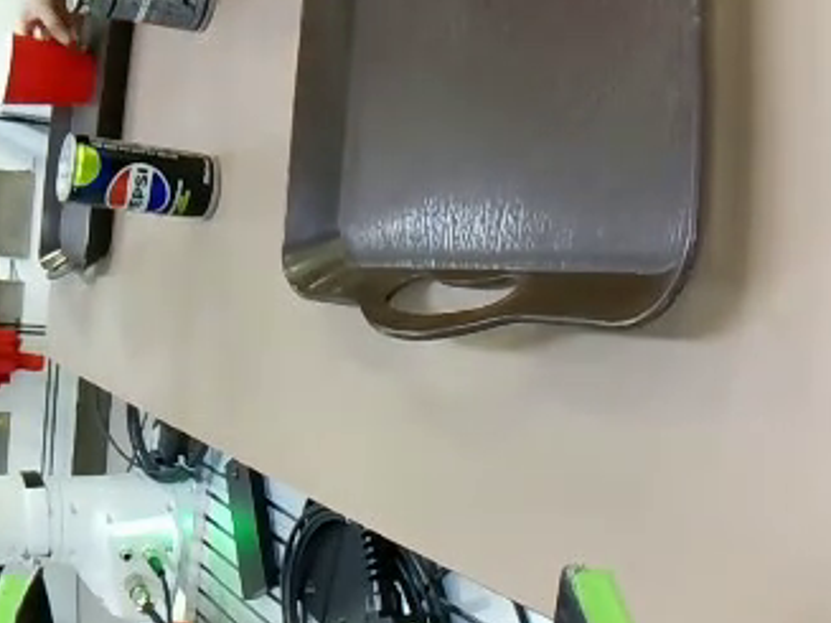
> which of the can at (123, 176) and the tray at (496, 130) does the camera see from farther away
can
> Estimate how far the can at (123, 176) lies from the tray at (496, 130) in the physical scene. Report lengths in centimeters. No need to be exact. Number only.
34
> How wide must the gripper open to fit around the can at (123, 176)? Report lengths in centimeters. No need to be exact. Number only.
5
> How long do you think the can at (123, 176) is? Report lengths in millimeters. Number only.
120
